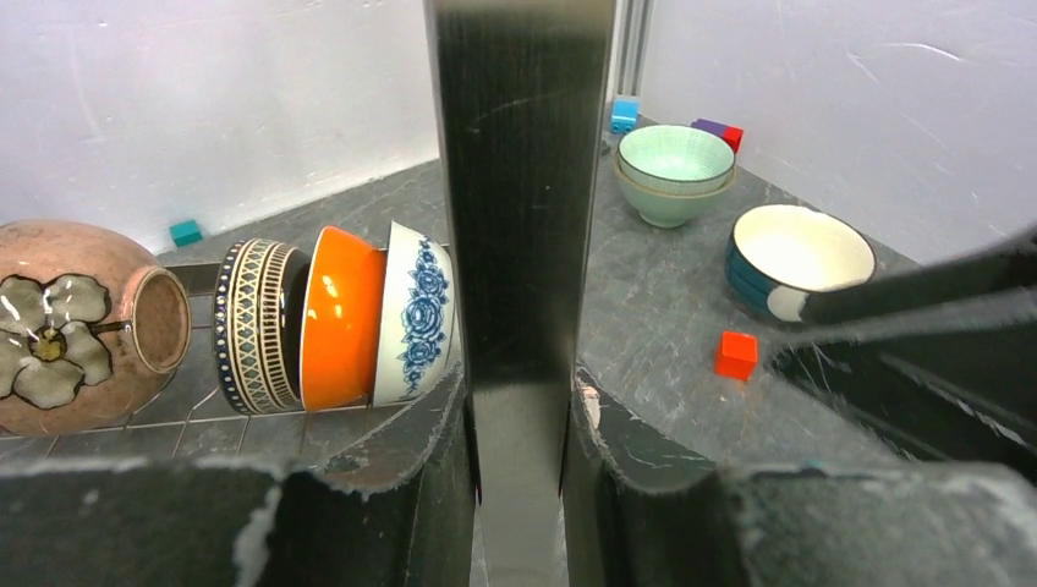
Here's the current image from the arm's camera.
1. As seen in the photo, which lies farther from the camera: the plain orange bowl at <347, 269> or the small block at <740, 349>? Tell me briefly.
Looks like the small block.
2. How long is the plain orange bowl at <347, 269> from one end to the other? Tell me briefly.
Around 10 centimeters long.
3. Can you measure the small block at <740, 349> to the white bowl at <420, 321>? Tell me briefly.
Straight line: 25 centimeters.
